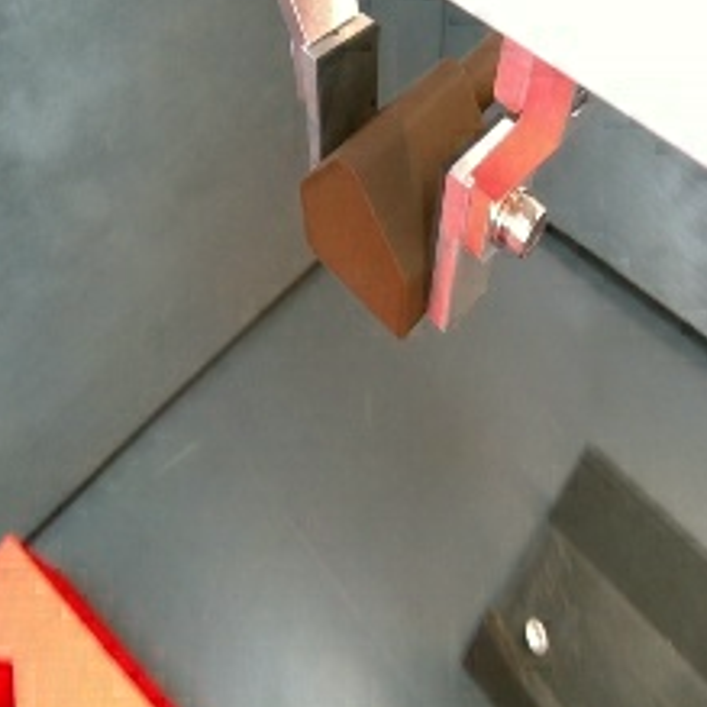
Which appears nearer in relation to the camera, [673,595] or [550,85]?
[550,85]

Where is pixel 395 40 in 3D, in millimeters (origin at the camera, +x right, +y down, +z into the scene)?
(33, -185, 393)

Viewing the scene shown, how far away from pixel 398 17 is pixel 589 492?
298 millimetres

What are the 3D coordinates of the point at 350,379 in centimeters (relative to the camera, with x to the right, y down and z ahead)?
(-0.2, 1.3, 33.7)

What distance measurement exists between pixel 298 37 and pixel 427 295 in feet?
0.197

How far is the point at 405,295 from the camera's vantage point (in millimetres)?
129

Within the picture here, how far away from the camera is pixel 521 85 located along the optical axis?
4.02 inches

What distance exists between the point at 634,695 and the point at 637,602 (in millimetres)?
34

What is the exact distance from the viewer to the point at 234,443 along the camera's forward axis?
322 mm

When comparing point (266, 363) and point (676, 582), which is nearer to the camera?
point (676, 582)

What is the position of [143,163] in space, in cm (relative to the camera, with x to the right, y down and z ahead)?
(-13.0, -8.9, 31.3)

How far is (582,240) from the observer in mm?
361

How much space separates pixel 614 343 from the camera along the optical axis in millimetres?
337

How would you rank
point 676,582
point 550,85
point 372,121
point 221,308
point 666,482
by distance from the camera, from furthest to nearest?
point 221,308 > point 666,482 > point 676,582 > point 372,121 > point 550,85

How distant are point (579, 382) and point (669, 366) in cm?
6.2

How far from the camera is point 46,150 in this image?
0.946 ft

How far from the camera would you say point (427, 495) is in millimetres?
299

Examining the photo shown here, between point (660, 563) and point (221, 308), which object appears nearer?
point (660, 563)

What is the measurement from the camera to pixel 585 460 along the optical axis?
0.876ft

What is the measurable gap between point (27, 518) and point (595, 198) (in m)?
0.400

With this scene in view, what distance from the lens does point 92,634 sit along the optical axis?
0.231 meters

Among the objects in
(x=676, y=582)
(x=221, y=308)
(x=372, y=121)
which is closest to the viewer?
(x=372, y=121)

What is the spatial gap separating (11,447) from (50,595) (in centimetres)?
8.7
